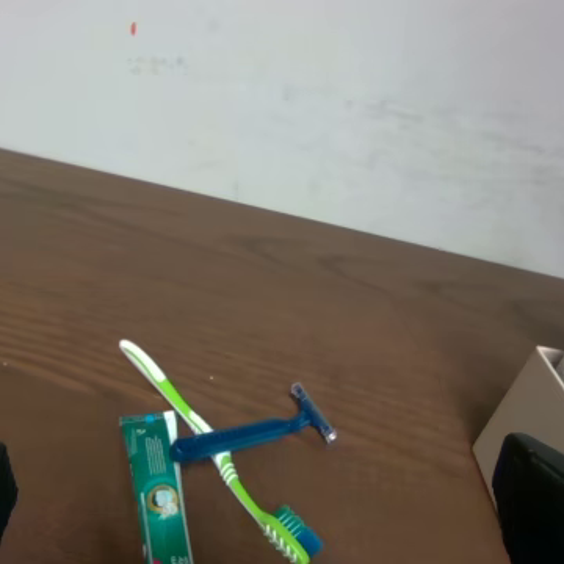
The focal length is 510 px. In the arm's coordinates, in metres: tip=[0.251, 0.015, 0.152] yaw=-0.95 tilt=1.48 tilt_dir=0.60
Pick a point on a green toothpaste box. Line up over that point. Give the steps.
Green toothpaste box: at (149, 431)
Spot straight below the gripper: below the picture
Error right in the picture ≈ -0.021 m
Error up in the picture ≈ 0.141 m
Picture right, in the arm's axes = (cos(yaw), sin(yaw)) = (cos(-0.95), sin(-0.95)) = (0.582, -0.813)
Picture up, in the arm's axes = (-sin(yaw), cos(yaw)) = (0.813, 0.582)
Move = error right · picture right + error up · picture up = -0.021 · (0.582, -0.813) + 0.141 · (0.813, 0.582) = (0.102, 0.099) m
New position = tip + move = (0.251, 0.015) + (0.102, 0.099) = (0.353, 0.114) m
Distance to move = √(0.102² + 0.099²) = 0.142 m
Already lined up (within 0.02 m)? 0.142 ≥ 0.02, so no
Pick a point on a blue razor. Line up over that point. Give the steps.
Blue razor: at (198, 447)
Spot straight below the gripper: below the picture
Error right in the picture ≈ 0.008 m
Error up in the picture ≈ 0.132 m
Picture right, in the arm's axes = (cos(yaw), sin(yaw)) = (cos(-0.95), sin(-0.95)) = (0.582, -0.813)
Picture up, in the arm's axes = (-sin(yaw), cos(yaw)) = (0.813, 0.582)
Move = error right · picture right + error up · picture up = 0.008 · (0.582, -0.813) + 0.132 · (0.813, 0.582) = (0.112, 0.070) m
New position = tip + move = (0.251, 0.015) + (0.112, 0.070) = (0.363, 0.085) m
Distance to move = √(0.112² + 0.070²) = 0.132 m
Already lined up (within 0.02 m)? 0.132 ≥ 0.02, so no
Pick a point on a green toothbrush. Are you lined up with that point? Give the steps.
Green toothbrush: at (281, 525)
Spot straight below the gripper: below the picture
Error right in the picture ≈ 0.055 m
Error up in the picture ≈ 0.094 m
Picture right, in the arm's axes = (cos(yaw), sin(yaw)) = (cos(-0.95), sin(-0.95)) = (0.582, -0.813)
Picture up, in the arm's axes = (-sin(yaw), cos(yaw)) = (0.813, 0.582)
Move = error right · picture right + error up · picture up = 0.055 · (0.582, -0.813) + 0.094 · (0.813, 0.582) = (0.108, 0.010) m
New position = tip + move = (0.251, 0.015) + (0.108, 0.010) = (0.359, 0.025) m
Distance to move = √(0.108² + 0.010²) = 0.108 m
Lined up (within 0.02 m)? 0.108 ≥ 0.02, so no
